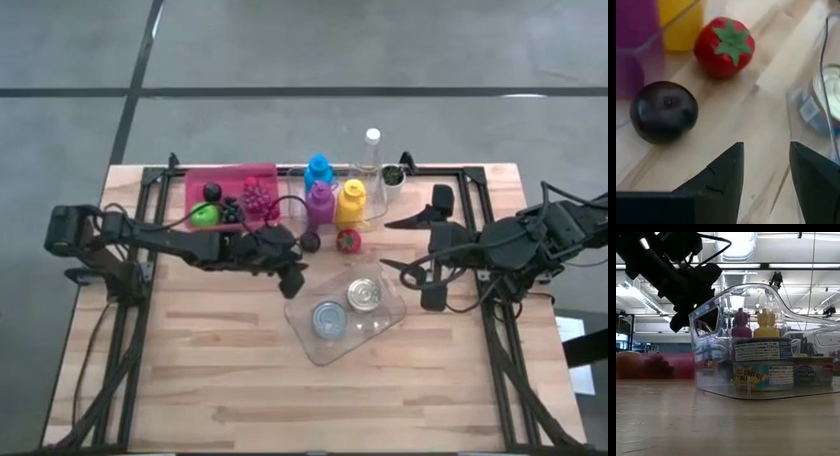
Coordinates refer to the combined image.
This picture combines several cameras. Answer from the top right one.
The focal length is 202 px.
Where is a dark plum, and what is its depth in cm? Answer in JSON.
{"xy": [664, 112], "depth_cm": 16.3}
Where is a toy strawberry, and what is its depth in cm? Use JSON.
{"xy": [724, 47], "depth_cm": 20.7}
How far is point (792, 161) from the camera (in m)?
0.10
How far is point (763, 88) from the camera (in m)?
0.27
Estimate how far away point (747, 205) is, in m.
0.19
